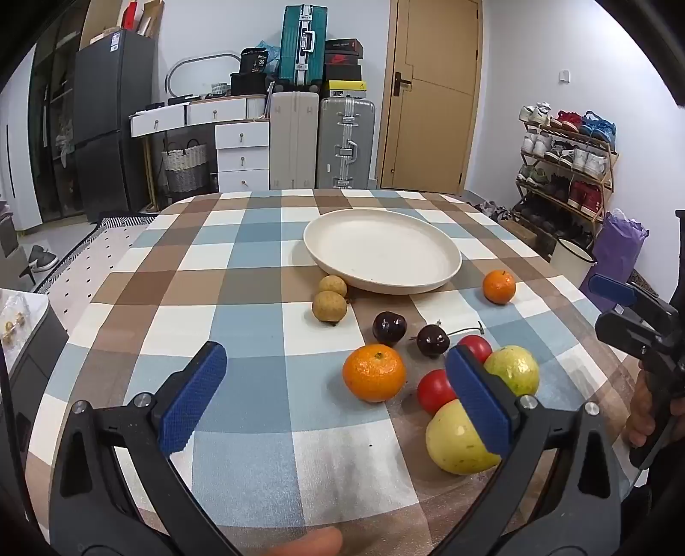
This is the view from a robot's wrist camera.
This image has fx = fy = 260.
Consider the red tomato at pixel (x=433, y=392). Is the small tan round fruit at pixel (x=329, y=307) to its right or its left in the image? Left
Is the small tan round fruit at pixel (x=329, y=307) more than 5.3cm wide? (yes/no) No
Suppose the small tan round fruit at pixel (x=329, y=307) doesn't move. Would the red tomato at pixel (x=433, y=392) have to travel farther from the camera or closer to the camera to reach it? Farther
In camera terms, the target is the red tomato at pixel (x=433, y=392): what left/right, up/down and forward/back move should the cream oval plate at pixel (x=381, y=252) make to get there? Right: 0.3cm; down: 11.4cm; back: 21.6cm
